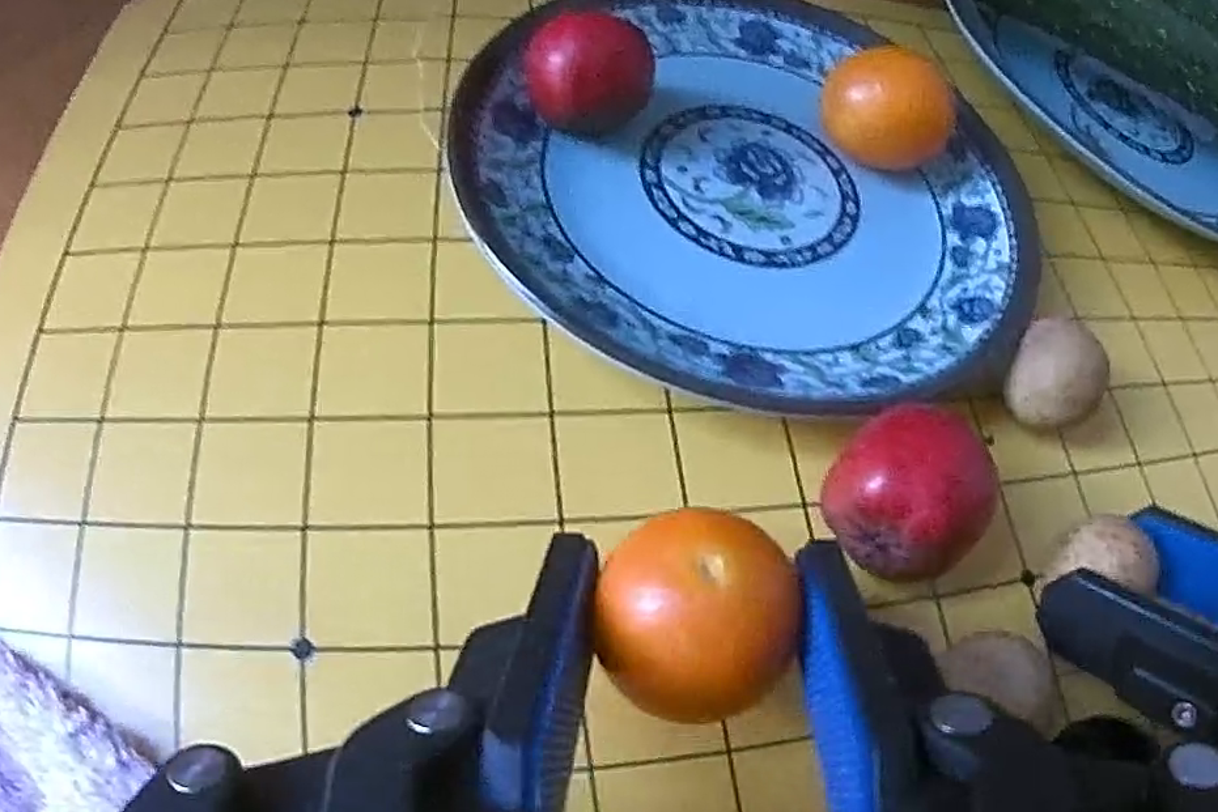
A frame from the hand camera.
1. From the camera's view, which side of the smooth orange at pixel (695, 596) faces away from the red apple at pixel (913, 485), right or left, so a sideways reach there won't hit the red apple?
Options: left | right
left
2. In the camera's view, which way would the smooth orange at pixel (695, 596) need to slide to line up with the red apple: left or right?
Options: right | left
right
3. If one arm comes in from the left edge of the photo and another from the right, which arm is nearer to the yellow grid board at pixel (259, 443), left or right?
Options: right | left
left
